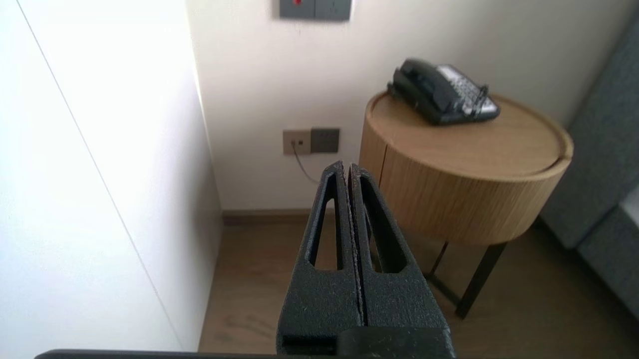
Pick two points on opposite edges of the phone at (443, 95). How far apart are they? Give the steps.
Real span ≈ 23.2 cm
Opposite edges: (396, 69), (487, 120)
Span in pixels = √((487 − 396)² + (120 − 69)²) = 104 px
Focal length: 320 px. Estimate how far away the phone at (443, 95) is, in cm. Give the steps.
Distance = focal length × real span / span in pixels = 320 × 23.2 / 104 = 71.4 cm
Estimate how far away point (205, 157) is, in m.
0.945
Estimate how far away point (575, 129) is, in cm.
97.5
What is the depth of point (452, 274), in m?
1.102
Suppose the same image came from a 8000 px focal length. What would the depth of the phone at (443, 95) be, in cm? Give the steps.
Distance = focal length × real span / span in pixels = 8000 × 23.2 / 104 = 1784.6 cm
